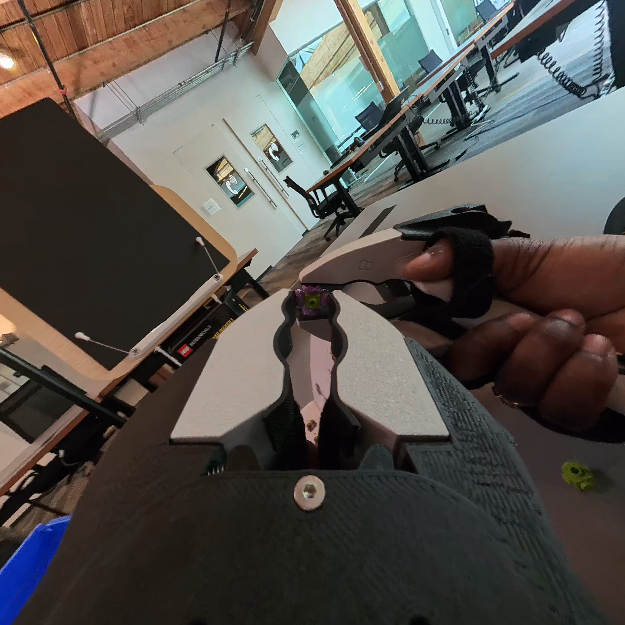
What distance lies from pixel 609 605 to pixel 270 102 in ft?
20.443

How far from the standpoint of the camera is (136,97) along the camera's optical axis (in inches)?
145.08

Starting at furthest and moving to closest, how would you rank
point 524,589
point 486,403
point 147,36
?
point 147,36 > point 486,403 > point 524,589

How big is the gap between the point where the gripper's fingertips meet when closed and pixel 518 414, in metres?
0.160

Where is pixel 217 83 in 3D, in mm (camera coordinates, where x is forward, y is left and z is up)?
(4335, 1569, 3780)

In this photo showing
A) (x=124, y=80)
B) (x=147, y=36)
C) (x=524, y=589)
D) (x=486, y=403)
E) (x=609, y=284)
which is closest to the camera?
(x=524, y=589)

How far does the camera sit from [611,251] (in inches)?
4.22

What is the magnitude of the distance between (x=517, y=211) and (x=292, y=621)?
433 millimetres

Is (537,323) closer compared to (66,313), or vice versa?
(537,323)

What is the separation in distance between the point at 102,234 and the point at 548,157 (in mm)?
728

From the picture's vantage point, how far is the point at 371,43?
352.2 centimetres

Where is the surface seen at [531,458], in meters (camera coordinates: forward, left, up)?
(0.154, -0.129, -0.086)

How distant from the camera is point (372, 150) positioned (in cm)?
230.8

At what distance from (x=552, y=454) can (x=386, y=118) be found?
2951 mm

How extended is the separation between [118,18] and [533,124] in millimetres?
4558

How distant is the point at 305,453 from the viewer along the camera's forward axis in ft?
0.758

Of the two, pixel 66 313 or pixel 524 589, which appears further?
pixel 66 313

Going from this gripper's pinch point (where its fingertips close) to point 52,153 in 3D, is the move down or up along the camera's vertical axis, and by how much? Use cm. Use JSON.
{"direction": "up", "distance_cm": 27.6}

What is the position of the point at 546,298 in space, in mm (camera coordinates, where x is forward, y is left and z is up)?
(119, -106, 6)

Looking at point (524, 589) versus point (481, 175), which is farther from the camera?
point (481, 175)

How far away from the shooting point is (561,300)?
11.6cm

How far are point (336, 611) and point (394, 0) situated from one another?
7.261 metres

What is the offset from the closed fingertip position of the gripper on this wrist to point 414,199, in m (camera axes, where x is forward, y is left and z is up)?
(0.474, -0.240, 0.256)

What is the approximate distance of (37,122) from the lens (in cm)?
47.2

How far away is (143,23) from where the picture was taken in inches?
130.33

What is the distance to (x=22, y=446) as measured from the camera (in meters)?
3.335

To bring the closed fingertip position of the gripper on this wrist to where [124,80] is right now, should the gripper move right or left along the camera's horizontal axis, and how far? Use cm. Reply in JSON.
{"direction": "left", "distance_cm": 258.2}
